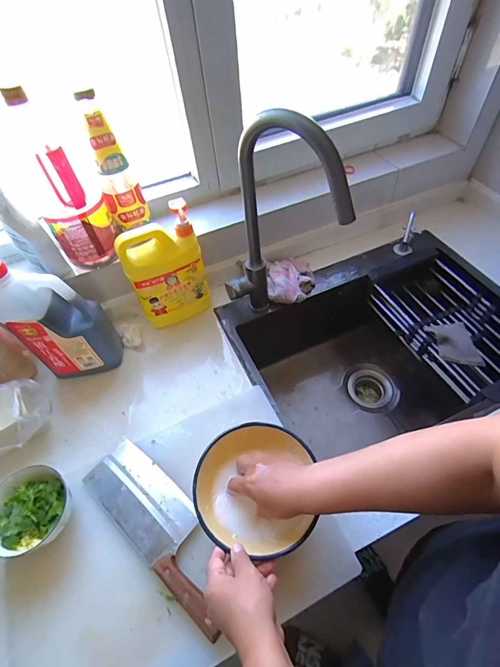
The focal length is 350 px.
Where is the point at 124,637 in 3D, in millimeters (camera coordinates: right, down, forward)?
(-162, 392, 446)

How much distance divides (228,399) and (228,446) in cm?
11.3

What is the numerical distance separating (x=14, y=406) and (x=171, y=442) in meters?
0.26

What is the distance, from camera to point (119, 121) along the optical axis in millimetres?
721

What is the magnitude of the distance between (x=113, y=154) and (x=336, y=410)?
706 millimetres

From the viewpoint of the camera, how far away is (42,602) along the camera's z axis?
466 millimetres

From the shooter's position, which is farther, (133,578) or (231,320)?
(231,320)

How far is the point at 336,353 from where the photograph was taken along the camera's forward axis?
940 millimetres

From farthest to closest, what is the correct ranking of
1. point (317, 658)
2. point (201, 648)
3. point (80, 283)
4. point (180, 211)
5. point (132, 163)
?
1. point (317, 658)
2. point (132, 163)
3. point (80, 283)
4. point (180, 211)
5. point (201, 648)

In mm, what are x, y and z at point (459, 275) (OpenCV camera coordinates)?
(496, -138, 817)

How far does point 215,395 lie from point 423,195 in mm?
711

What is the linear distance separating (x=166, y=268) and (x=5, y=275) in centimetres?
25.3

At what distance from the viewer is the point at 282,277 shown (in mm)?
781

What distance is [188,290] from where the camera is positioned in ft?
2.34

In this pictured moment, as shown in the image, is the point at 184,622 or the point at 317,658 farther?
the point at 317,658

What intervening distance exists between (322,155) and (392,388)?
61.8 centimetres

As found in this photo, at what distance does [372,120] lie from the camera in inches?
29.43

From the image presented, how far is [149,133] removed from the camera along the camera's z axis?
2.400 feet

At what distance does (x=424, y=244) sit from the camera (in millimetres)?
835

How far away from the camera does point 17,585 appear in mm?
476

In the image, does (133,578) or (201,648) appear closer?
(201,648)

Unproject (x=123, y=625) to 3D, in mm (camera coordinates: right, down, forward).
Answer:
(-165, 382, 453)

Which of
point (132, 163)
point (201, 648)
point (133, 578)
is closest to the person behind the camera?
point (201, 648)
